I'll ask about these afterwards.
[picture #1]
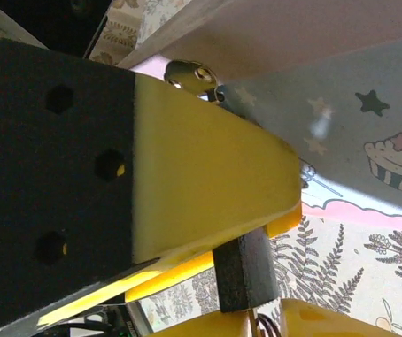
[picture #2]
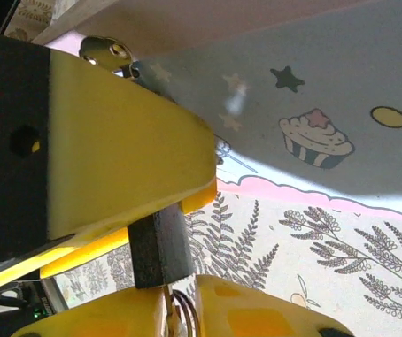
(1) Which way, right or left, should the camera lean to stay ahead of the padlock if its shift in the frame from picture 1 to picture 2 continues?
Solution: left
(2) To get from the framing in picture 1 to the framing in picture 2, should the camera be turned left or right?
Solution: right
